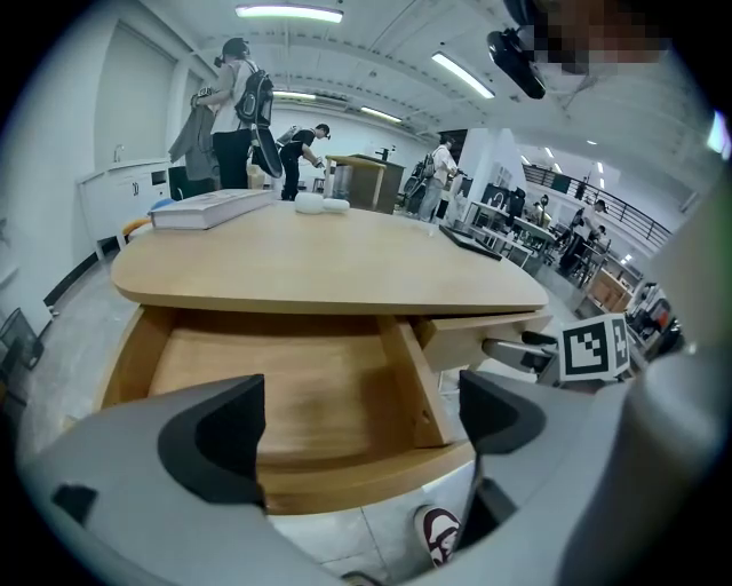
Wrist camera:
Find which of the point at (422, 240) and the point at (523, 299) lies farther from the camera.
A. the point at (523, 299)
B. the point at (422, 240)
B

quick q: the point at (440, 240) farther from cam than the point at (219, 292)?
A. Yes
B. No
A

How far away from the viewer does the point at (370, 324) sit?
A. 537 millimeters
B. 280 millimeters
B

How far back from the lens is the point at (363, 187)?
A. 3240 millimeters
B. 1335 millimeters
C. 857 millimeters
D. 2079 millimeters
B

